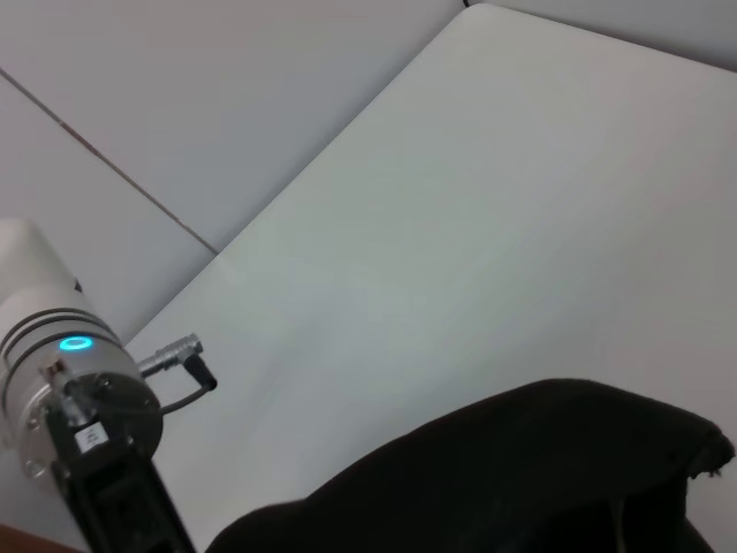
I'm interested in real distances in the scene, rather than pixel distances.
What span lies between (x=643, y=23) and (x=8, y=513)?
0.818m

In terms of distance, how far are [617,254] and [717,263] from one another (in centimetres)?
6.6

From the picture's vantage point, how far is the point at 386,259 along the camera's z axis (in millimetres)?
616

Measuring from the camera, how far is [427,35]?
0.780 m

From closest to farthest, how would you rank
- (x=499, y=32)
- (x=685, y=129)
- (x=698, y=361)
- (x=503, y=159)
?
(x=698, y=361) → (x=685, y=129) → (x=503, y=159) → (x=499, y=32)

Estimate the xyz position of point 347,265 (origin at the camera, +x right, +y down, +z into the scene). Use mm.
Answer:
(-27, -12, 638)

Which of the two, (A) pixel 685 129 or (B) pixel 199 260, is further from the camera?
(B) pixel 199 260

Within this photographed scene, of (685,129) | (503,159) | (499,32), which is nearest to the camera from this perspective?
(685,129)

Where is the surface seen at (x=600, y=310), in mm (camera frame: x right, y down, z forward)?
(154, 22, 480)

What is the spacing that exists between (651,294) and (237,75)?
442mm

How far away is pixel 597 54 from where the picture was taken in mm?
623

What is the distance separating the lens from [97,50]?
24.35 inches

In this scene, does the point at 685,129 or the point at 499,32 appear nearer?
the point at 685,129

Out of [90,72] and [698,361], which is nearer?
[698,361]

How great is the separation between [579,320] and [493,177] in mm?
171

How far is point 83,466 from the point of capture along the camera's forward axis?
0.175m

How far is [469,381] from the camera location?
1.644 feet

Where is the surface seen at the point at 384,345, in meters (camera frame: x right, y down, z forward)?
(0.006, 0.054, 0.562)

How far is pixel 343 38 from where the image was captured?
72.6cm

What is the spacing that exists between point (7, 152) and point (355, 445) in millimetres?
400

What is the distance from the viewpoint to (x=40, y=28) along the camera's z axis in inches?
23.20

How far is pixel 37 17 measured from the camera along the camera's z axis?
0.585m

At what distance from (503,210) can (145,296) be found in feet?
1.312
